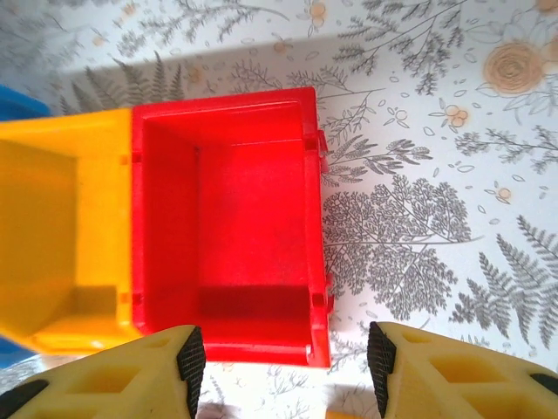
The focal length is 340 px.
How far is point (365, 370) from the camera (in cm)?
25.7
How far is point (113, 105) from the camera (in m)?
0.313
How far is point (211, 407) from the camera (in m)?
0.278
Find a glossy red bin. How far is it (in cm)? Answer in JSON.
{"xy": [227, 248], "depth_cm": 28.1}
